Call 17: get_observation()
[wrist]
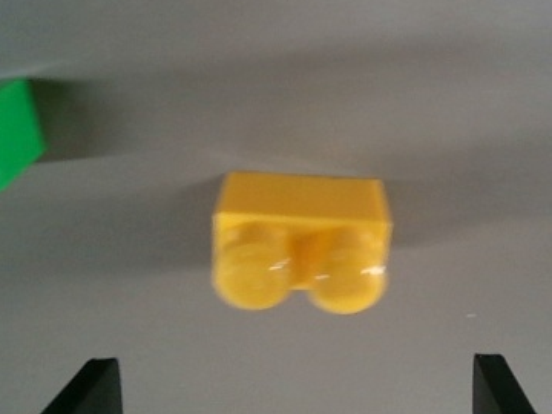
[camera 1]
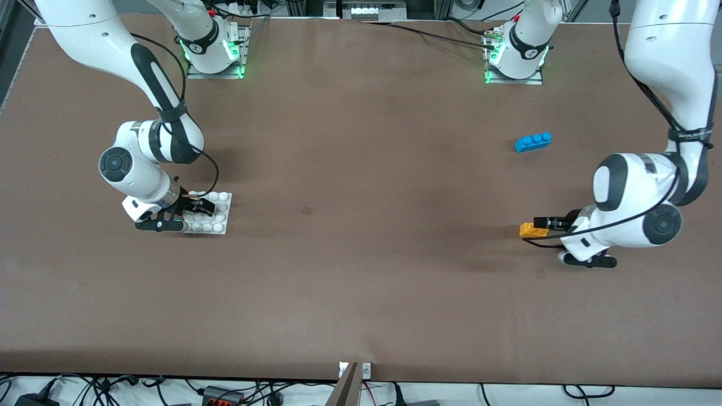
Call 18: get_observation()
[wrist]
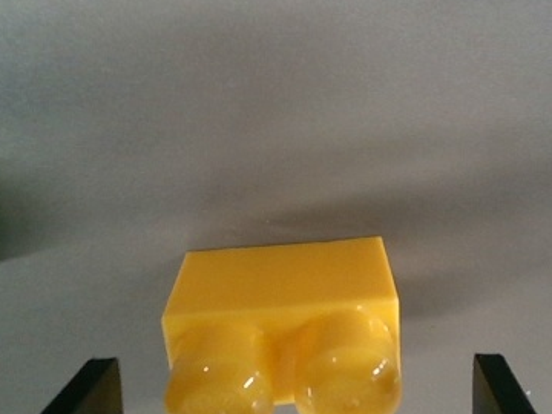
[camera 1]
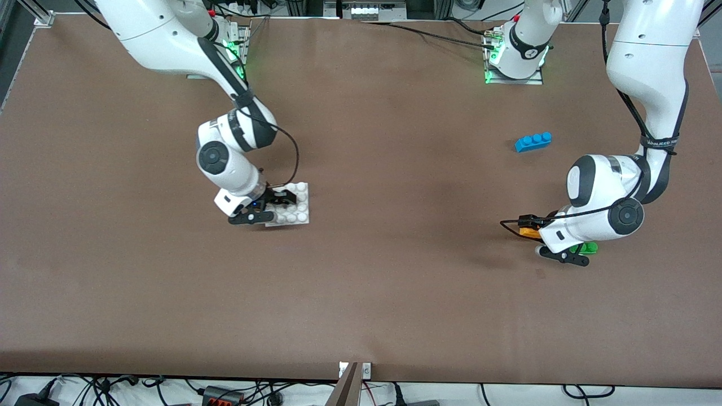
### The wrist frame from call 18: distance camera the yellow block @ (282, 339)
I'd say 15.7 centimeters.

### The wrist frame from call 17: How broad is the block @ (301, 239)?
4.5 centimeters or so.

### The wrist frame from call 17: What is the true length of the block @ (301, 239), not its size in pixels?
Somewhere around 6.4 centimeters.

